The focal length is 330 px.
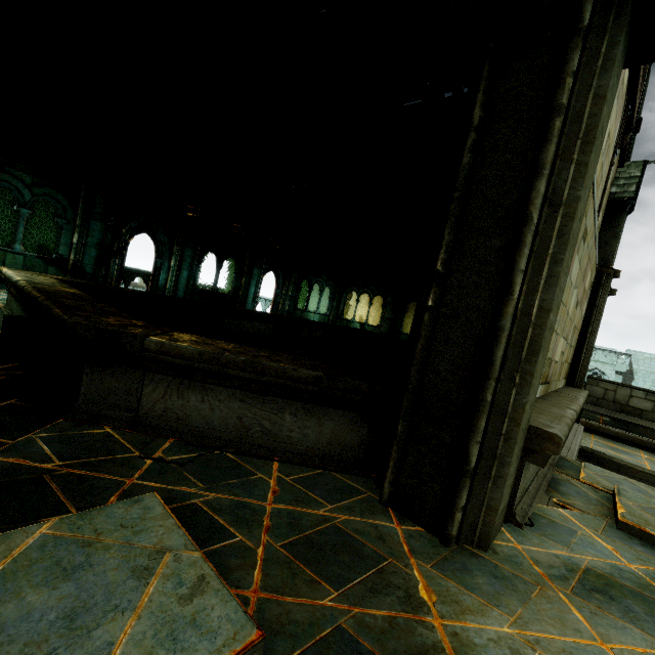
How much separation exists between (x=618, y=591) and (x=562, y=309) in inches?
139

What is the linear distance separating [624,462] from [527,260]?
323 inches

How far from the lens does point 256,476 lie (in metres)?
2.58

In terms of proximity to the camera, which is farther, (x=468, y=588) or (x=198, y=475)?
(x=198, y=475)

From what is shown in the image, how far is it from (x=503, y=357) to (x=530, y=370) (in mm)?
201

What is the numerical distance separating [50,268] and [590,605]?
13.8 m

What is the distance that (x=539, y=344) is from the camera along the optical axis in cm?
220

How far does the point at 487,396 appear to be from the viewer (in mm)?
2178

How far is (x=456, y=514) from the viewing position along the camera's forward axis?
2223 millimetres

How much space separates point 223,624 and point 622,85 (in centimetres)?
1097

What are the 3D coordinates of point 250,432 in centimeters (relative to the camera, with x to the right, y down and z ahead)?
(-72, 98, 306)

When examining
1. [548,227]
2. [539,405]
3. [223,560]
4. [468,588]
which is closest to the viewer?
[223,560]

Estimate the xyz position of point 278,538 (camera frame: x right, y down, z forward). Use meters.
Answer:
(-0.29, 1.27, 1.97)

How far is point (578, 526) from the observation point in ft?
9.65

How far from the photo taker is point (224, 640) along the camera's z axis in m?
1.23

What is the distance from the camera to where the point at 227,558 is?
68.7 inches

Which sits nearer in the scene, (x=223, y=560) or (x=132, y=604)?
(x=132, y=604)

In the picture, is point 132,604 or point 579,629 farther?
point 579,629

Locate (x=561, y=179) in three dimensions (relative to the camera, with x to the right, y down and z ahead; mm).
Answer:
(1552, -982, 2174)

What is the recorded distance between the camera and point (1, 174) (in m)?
9.16

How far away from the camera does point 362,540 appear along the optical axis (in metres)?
2.12

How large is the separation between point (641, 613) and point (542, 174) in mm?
2806

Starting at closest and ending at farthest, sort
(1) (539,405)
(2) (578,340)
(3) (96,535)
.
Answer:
(3) (96,535) < (1) (539,405) < (2) (578,340)
